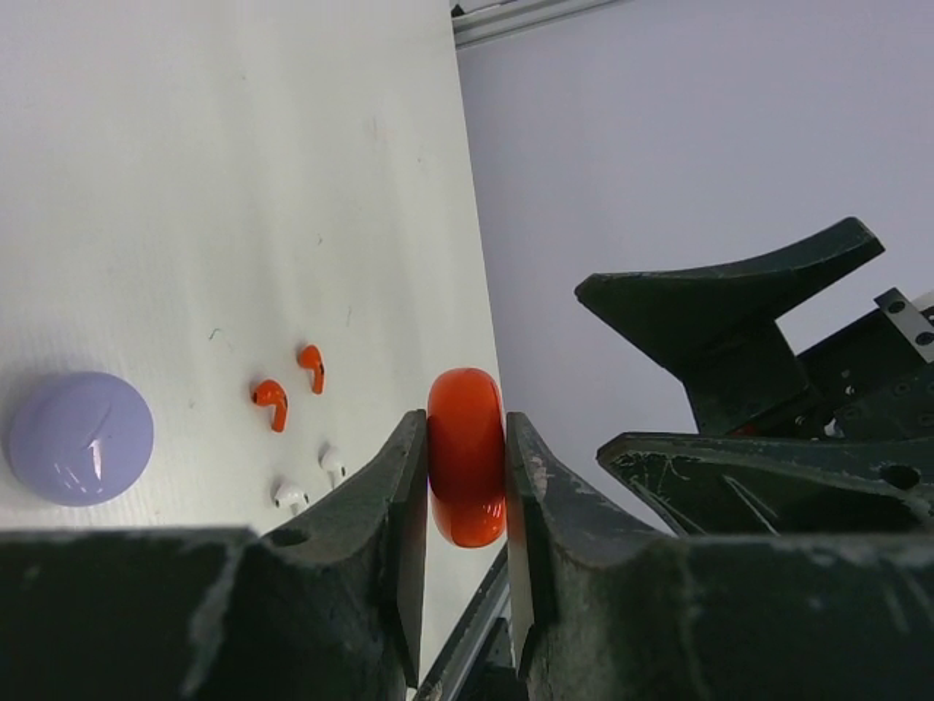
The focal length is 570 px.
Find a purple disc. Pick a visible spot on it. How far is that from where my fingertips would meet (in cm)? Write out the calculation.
Where the fingertips would meet: pixel (467, 422), depth ≈ 14.9 cm
Purple disc: pixel (82, 431), depth ≈ 19.9 cm
Ahead = object depth - fingertip depth = 19.9 - 14.9 = 5.0 cm
Right of the fingertips ≈ -13.7 cm
Down from the fingertips ≈ 1.0 cm
Total distance = √(ahead² + right² + down²) = √(5.0² + (-13.7)² + 1.0²) = 14.6 cm
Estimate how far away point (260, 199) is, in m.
0.334
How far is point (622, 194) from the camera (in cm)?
75.6
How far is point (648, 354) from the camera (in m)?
0.260
